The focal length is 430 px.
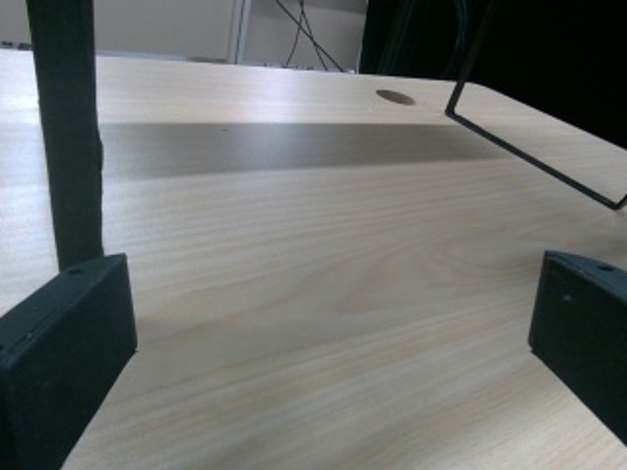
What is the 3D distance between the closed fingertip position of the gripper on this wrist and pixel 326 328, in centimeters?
4.5

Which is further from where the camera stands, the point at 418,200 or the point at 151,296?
the point at 418,200

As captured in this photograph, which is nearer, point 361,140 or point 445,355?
point 445,355

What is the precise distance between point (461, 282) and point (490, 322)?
23 mm

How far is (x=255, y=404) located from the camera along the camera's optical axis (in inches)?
4.73

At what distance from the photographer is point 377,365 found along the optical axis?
0.141 metres

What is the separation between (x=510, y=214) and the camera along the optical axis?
25.8 cm

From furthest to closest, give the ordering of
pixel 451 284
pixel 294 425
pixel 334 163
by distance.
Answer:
pixel 334 163 > pixel 451 284 > pixel 294 425

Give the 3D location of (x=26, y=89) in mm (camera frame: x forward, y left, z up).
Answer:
(279, 196, 100)

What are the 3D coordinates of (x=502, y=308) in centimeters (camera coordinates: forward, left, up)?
(18.1, -7.9, -3.1)

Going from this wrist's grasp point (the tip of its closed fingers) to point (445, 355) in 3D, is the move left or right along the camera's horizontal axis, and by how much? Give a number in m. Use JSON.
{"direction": "right", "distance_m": 0.041}

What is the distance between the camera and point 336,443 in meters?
0.116

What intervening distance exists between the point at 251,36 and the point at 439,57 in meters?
0.619

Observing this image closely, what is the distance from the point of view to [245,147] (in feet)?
0.840

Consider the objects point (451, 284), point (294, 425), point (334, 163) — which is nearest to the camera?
point (294, 425)

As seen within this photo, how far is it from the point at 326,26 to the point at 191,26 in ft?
1.569

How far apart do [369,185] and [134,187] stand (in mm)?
130

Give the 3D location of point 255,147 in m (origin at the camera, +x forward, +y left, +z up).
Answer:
(0.259, 0.036, 0.053)

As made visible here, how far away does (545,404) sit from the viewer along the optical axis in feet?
0.467

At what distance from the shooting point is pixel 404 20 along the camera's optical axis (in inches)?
49.63

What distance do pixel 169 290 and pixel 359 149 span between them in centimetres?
18.3

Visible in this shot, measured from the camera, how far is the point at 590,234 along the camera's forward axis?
10.20 inches

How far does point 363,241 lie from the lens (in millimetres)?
200

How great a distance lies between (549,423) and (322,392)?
0.241 feet

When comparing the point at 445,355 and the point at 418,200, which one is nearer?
the point at 445,355

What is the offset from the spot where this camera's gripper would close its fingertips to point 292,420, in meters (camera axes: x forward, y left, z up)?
(0.006, 0.012, -0.045)

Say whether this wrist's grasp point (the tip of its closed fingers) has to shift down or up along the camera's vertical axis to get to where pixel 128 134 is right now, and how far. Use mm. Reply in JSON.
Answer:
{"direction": "up", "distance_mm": 65}
